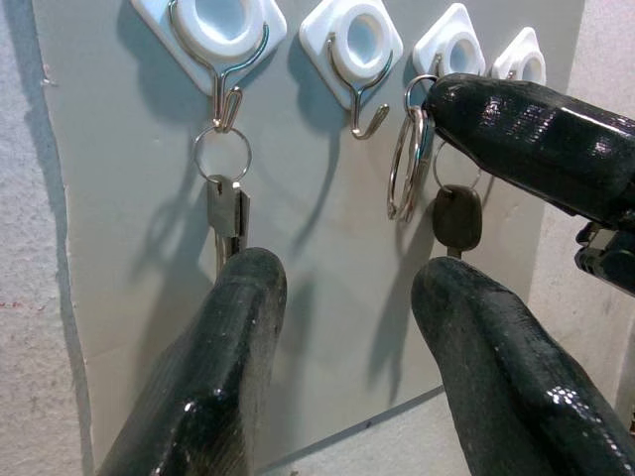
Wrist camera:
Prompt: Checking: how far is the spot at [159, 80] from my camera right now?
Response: 13.3cm

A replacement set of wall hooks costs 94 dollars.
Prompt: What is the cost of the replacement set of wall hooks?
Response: 94 dollars

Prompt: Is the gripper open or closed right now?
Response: The gripper is open, with its black fingers spread apart.

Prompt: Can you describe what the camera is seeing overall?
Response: Black, glossy gripper fingers reach toward a grey panel mounted against a pale, rough surface. A row of white hook mounts with metal hooks runs along the panel. Keys and metal rings hang from some of the hooks, while one hook near the middle is empty.

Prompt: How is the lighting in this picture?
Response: Fairly bright, with visible shadows

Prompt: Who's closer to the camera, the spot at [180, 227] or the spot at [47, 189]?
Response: the spot at [47, 189]

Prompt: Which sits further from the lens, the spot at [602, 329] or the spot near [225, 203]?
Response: the spot at [602, 329]

